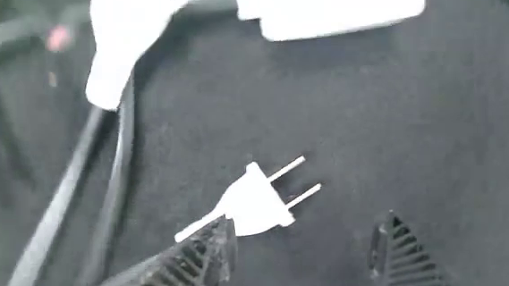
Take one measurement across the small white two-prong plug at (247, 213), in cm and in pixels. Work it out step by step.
Actual size ≈ 2.2 cm
Opposite edges: (239, 178), (253, 234)
Size in the image = √((253 - 239)² + (234 - 178)²) = 58 px
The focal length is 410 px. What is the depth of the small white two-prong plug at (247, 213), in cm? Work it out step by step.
Depth = focal length · actual size / size in the image = 410 · 2.2 / 58 = 15.6 cm
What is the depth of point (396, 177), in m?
0.162
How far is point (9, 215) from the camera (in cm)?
13.4
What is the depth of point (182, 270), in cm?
10.1
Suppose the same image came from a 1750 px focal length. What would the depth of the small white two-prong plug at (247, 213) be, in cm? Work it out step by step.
Depth = focal length · actual size / size in the image = 1750 · 2.2 / 58 = 66.4 cm
